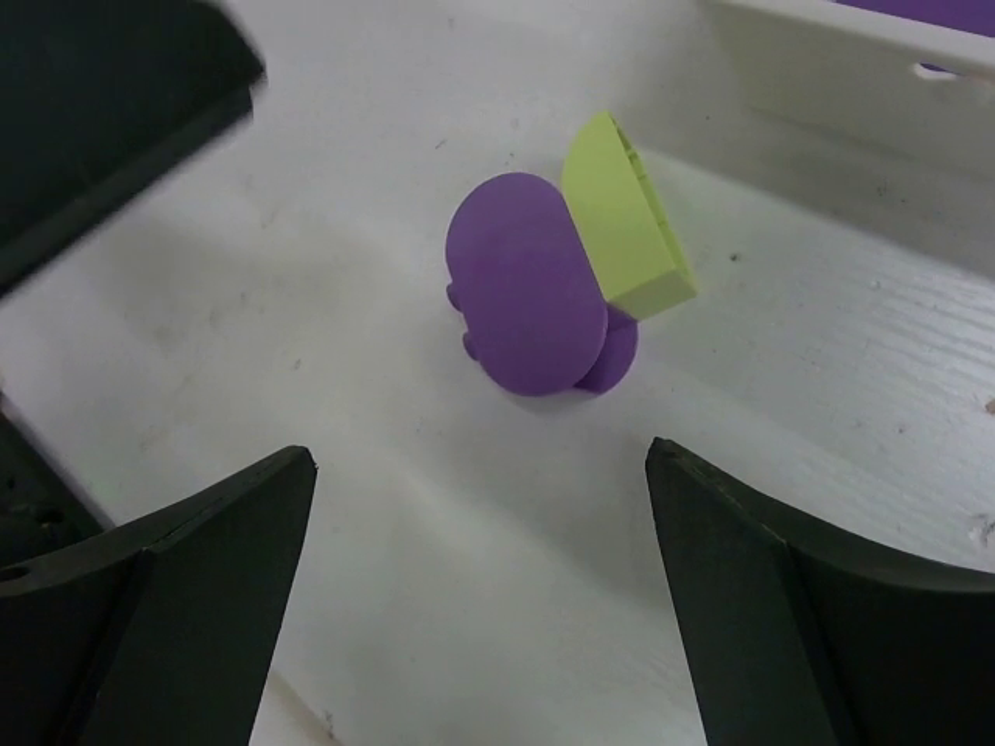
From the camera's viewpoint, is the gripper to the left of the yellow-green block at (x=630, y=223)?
Yep

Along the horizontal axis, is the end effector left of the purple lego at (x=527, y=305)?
Yep

